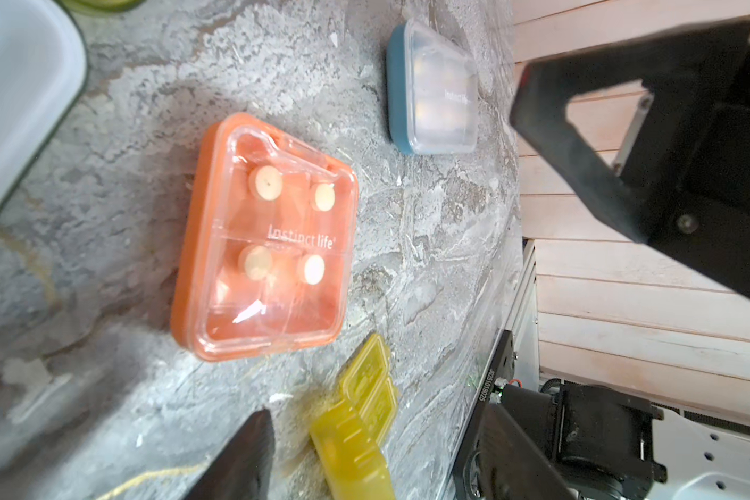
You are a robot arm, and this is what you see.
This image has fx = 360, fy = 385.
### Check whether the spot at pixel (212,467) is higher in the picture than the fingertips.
No.

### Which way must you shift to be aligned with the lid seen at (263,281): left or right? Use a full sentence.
To line up with the lid seen at (263,281), the gripper must shift left.

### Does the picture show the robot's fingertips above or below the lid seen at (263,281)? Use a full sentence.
In the picture, the robot's fingertips are below the lid seen at (263,281).

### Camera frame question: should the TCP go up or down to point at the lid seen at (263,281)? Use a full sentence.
In the camera picture, the vertical way to aim at the lid seen at (263,281) is up.

